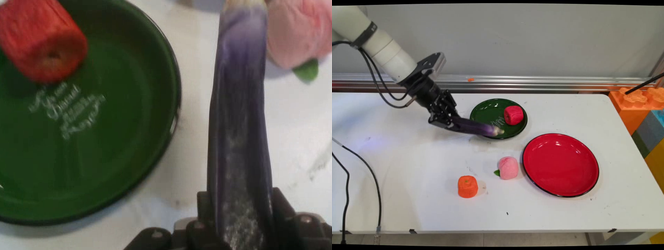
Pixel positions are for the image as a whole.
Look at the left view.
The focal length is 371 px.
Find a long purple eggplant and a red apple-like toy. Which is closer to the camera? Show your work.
Long purple eggplant: at (240, 122), depth ≈ 17.6 cm
Red apple-like toy: at (40, 38), depth ≈ 30.8 cm
Comparison: 17.6 < 30.8
Closer to the camera: long purple eggplant
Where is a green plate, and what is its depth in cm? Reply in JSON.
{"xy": [128, 161], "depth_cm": 33.1}
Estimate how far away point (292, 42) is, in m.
0.32
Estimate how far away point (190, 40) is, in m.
0.37
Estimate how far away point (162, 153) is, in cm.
31.1
